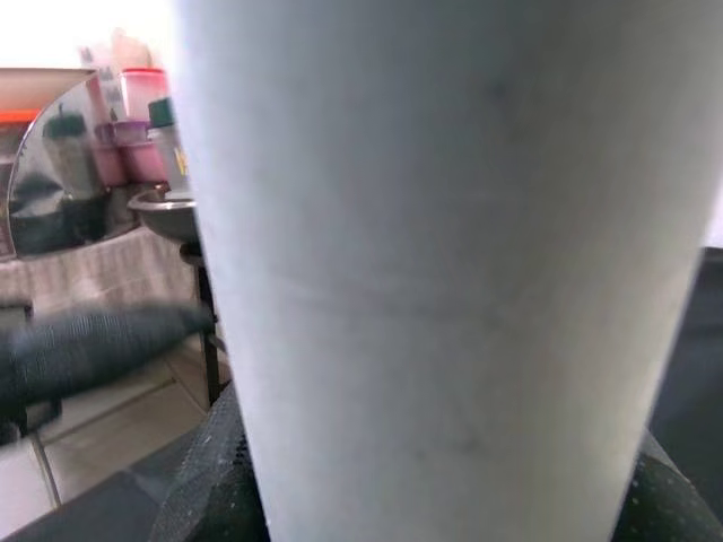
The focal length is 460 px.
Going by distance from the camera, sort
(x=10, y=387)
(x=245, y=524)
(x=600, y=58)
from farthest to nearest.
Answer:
(x=10, y=387) → (x=245, y=524) → (x=600, y=58)

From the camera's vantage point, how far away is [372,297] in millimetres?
47

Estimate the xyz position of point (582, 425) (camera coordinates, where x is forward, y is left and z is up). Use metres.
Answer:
(0.053, -0.026, -0.019)

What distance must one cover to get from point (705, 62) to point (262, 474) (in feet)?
0.221

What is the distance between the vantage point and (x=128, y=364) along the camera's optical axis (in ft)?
0.531

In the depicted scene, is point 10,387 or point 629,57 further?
point 10,387

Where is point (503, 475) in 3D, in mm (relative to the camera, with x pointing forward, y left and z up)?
(54, -17, -25)

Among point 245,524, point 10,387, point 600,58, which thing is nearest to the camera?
point 600,58

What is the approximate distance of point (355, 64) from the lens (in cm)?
3.9

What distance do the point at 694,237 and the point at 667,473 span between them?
0.123 ft

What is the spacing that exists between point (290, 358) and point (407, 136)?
0.093 feet

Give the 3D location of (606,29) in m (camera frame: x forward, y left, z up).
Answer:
(0.037, -0.020, 0.019)

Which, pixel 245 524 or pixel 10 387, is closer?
pixel 245 524

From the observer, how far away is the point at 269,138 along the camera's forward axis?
0.044 meters

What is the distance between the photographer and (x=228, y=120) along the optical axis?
0.045m

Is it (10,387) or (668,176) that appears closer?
(668,176)

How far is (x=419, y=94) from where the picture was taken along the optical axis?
0.039 m

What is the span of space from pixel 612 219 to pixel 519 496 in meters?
0.035

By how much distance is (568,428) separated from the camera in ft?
0.172

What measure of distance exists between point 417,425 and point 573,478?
22mm

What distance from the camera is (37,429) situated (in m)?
0.163

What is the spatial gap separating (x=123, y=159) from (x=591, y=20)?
987mm

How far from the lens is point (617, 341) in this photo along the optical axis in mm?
49
